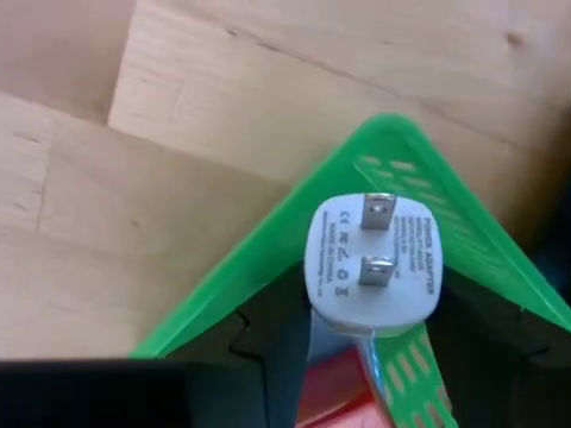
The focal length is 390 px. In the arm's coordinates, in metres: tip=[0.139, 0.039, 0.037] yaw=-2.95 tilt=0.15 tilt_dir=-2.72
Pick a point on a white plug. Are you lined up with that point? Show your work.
White plug: at (371, 268)
Going straight down, the gripper lands at: (373, 279)
Error right in the image: about -0.006 m
Error up in the image: about 0.015 m
Image right, in the arm's axes = (cos(yaw), sin(yaw)) = (cos(-2.95), sin(-2.95)) = (-0.982, -0.190)
Image up, in the arm's axes = (-sin(yaw), cos(yaw)) = (0.190, -0.982)
Move = error right * image right + error up * image up = -0.006 * (-0.982, -0.190) + 0.015 * (0.190, -0.982) = (0.009, -0.014) m
Target = tip + move = (0.139, 0.039) + (0.009, -0.014) = (0.148, 0.025) m
Distance to move = sqrt(0.009^2 + (-0.014)^2) = 0.017 m
Lined up (within 0.02 m)? 0.017 < 0.02, so yes
